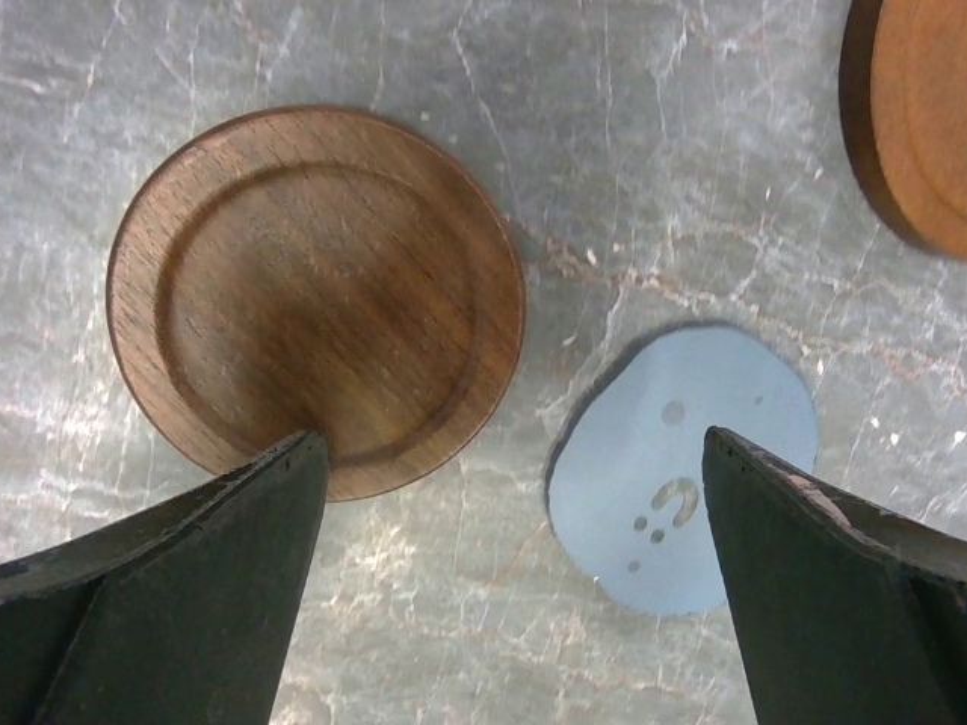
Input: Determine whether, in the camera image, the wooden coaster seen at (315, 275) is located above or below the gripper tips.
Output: Above.
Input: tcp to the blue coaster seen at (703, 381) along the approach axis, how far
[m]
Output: About 0.029m.
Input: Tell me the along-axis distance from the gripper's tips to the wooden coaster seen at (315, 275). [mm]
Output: About 26mm.
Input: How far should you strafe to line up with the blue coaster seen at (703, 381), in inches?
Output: Right by 2.1in.
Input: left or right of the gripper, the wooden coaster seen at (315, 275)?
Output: Left.
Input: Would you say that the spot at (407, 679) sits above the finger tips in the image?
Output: No.
